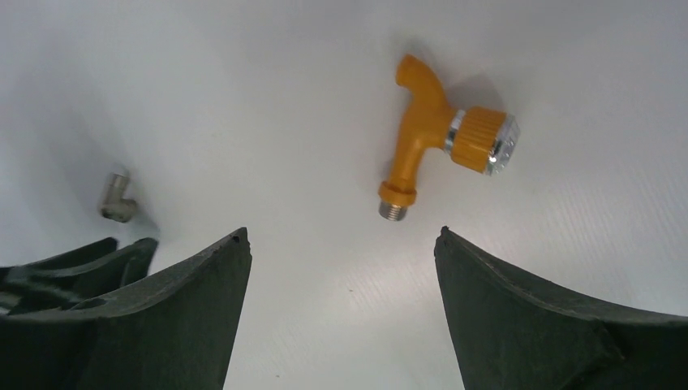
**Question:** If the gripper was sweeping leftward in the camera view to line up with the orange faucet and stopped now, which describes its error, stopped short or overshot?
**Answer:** overshot

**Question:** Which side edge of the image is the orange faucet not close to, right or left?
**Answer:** left

